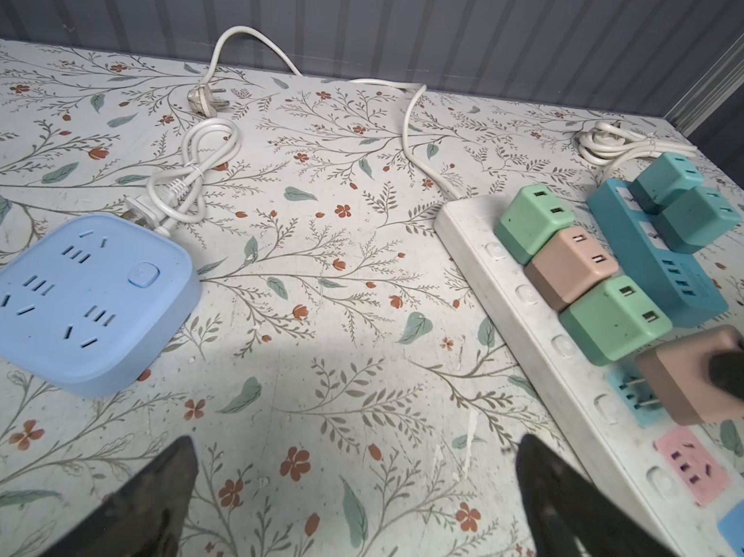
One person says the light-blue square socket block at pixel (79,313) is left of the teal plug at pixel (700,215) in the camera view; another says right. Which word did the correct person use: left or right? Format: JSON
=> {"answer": "left"}
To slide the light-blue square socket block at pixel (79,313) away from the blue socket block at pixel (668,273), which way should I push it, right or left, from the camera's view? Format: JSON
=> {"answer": "left"}
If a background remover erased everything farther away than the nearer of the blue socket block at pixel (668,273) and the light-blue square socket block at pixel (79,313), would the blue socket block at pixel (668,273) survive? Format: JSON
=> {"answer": "no"}
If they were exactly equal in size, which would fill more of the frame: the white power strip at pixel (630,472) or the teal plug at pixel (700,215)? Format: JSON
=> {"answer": "the white power strip"}
